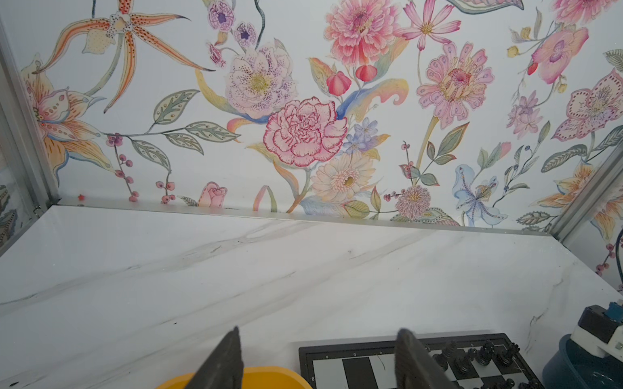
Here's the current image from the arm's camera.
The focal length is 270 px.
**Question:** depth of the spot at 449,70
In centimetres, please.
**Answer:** 50.0 cm.

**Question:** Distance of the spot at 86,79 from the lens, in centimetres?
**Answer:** 42.3 cm.

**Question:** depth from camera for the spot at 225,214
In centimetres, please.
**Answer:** 55.2 cm.

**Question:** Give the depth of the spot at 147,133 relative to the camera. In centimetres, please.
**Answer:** 47.8 cm.

